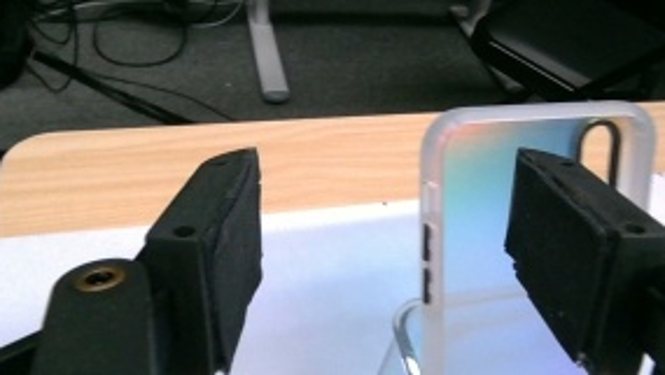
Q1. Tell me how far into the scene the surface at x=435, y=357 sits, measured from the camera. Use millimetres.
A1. Roughly 145 millimetres.

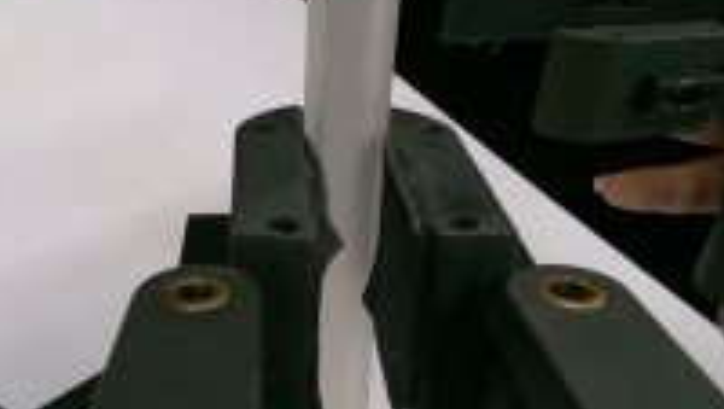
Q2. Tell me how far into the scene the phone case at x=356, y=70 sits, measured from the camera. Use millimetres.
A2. Roughly 100 millimetres.

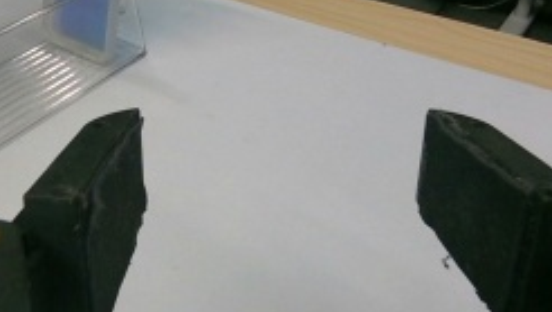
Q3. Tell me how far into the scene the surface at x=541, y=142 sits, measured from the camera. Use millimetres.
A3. Roughly 292 millimetres.

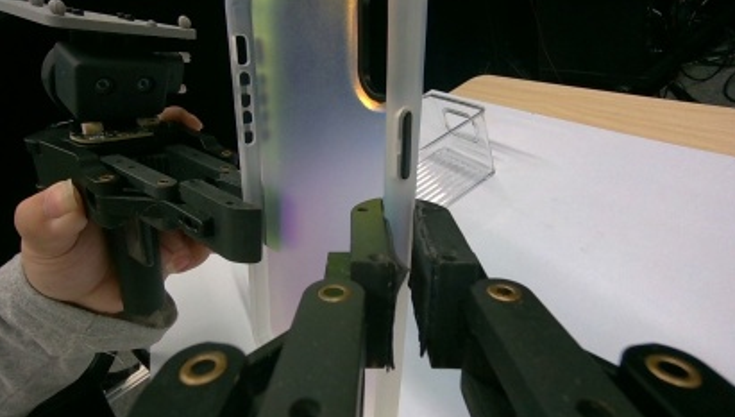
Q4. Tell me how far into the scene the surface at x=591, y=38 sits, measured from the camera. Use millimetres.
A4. Roughly 1369 millimetres.

